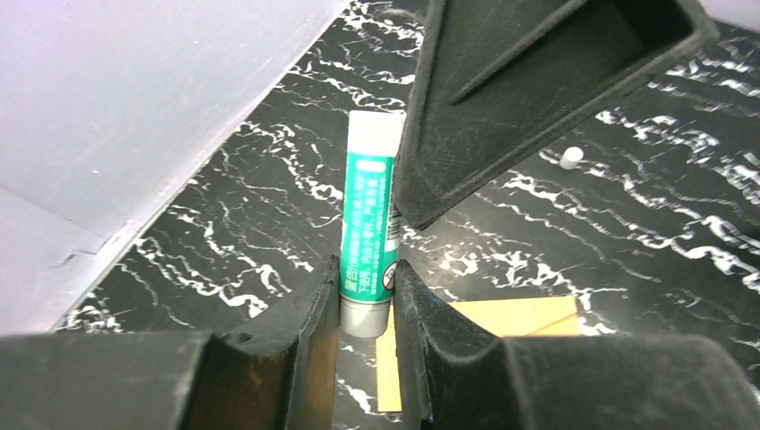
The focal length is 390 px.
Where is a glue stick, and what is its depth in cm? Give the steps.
Pixel: (370, 242)
Edges: (365, 337), (377, 112)
Apparent size = sqrt((377 - 365)^2 + (337 - 112)^2) = 225 px
Physical size: about 7.2 cm
Depth = focal length * physical size / apparent size = 390 * 7.2 / 225 = 12.5 cm
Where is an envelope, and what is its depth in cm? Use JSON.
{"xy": [526, 317], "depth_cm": 42.3}
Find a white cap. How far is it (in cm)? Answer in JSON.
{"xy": [362, 315], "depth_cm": 12.6}
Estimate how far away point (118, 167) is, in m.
0.47
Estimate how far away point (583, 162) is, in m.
0.50
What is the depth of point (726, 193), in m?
0.46
